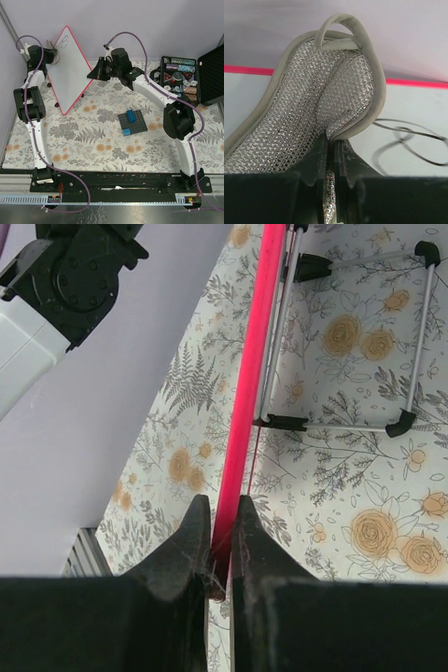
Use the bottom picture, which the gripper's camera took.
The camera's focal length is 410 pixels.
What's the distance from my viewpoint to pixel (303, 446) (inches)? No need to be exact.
15 in
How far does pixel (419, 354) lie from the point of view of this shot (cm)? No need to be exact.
32 cm
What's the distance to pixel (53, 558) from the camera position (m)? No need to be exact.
0.73 m
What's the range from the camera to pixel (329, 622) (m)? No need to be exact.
0.03 m
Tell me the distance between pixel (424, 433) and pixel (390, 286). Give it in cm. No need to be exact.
13 cm
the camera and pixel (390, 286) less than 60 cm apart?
yes
